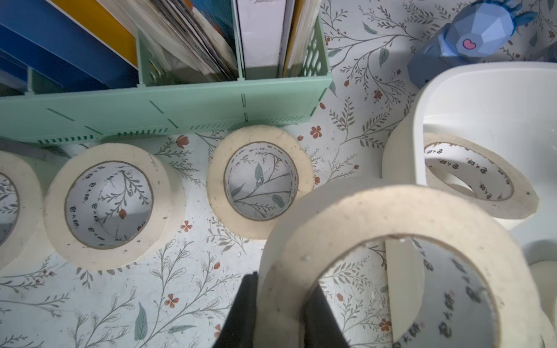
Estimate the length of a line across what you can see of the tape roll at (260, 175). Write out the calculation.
True size: about 11.3 cm
Opposite edges: (217, 217), (292, 137)
Size in pixels = sqrt((292 - 217)^2 + (217 - 137)^2) = 110 px
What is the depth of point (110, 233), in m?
0.22
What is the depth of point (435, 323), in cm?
10.0
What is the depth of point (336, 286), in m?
0.23
